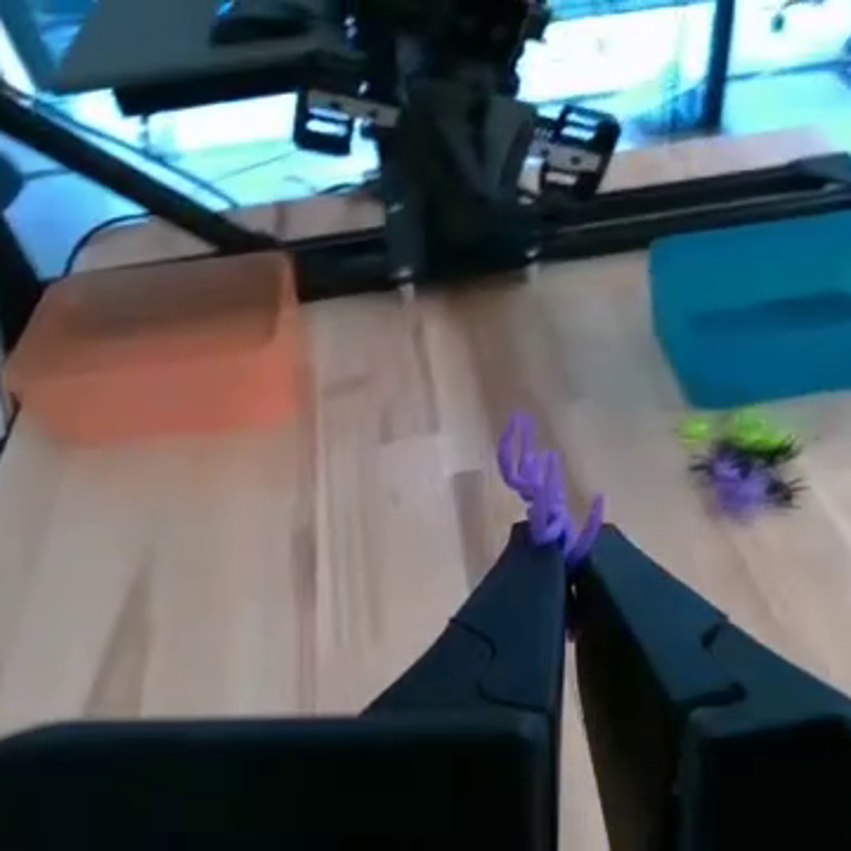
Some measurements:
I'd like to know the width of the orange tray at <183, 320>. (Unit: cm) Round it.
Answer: 19 centimeters
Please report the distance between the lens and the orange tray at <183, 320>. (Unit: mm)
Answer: 595 millimeters
